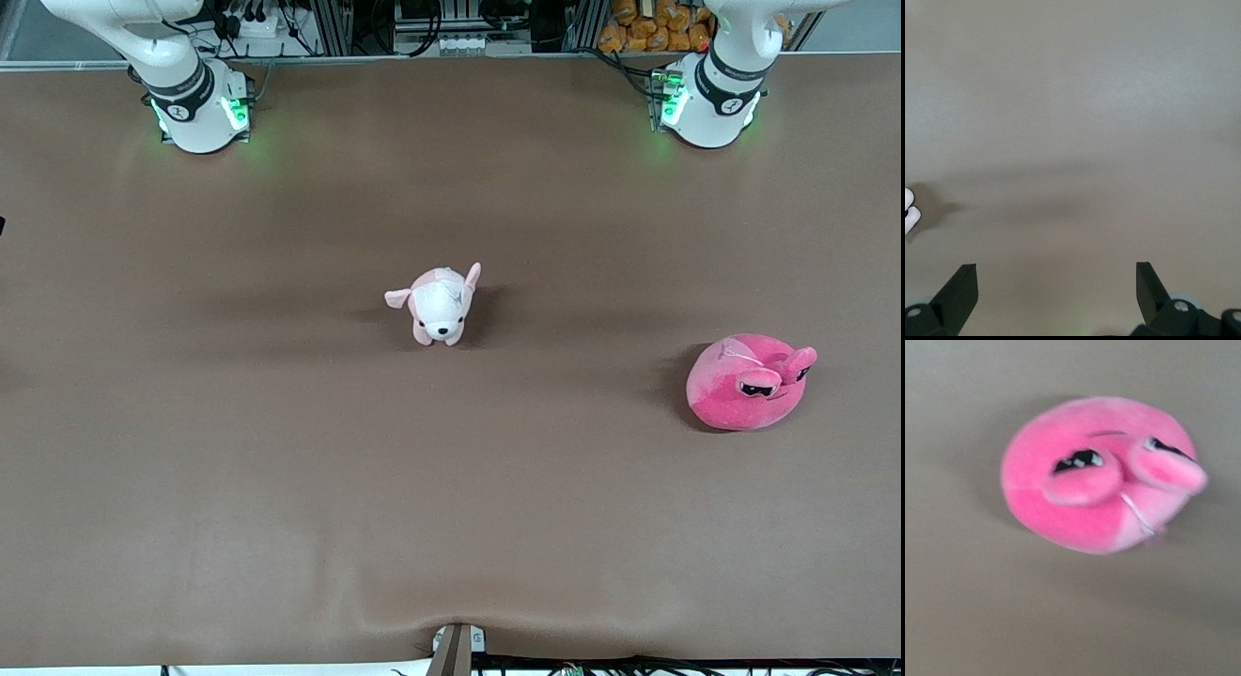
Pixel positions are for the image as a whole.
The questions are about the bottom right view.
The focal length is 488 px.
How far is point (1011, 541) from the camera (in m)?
0.566
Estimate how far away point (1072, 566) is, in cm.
56.8
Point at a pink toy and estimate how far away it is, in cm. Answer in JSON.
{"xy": [1101, 474], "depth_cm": 36.6}
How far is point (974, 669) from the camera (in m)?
0.610
